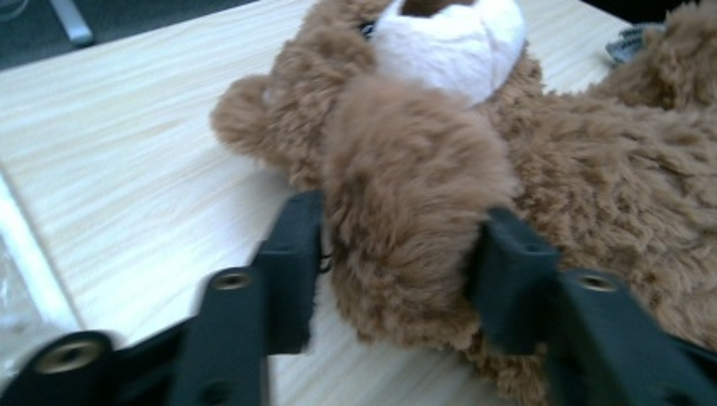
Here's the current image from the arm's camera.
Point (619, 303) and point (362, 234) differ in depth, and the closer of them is point (619, 303).
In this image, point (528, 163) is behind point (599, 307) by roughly 5.6 centimetres.
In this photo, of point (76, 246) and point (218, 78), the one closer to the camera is point (76, 246).
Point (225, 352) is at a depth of 5.5 centimetres.
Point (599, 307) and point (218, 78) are 28.3 centimetres apart.
